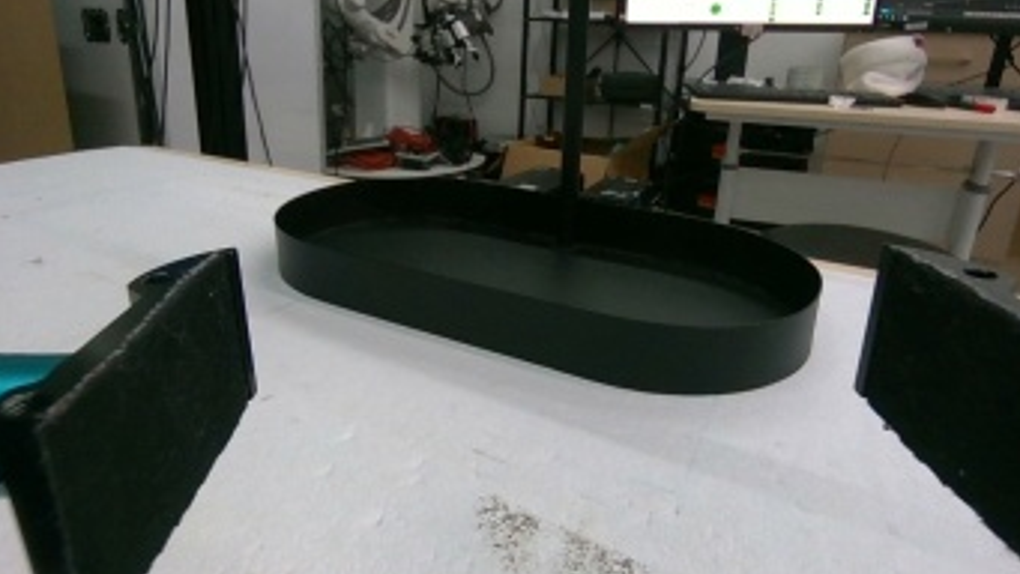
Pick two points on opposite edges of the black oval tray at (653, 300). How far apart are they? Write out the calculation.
Physical span ≈ 25.1 cm
Edge pixels: (278, 239), (812, 328)
Span in the image = √((812 - 278)² + (328 - 239)²) = 541 px
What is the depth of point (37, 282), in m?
0.344
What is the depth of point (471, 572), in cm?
16.8
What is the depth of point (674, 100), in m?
3.126
